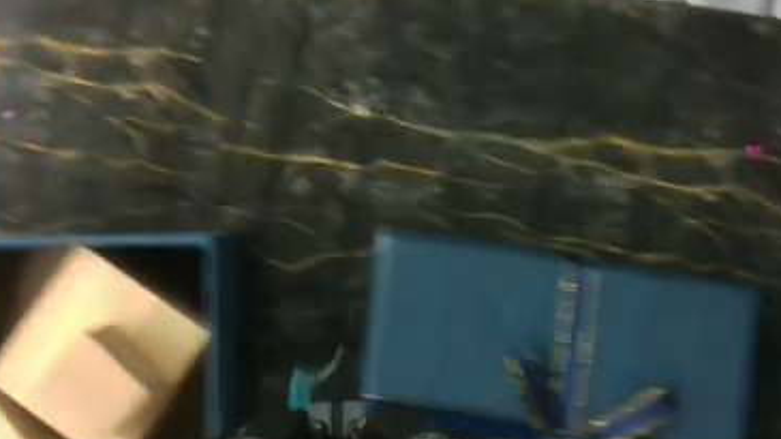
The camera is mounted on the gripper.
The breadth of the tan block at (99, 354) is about 6.2 cm.
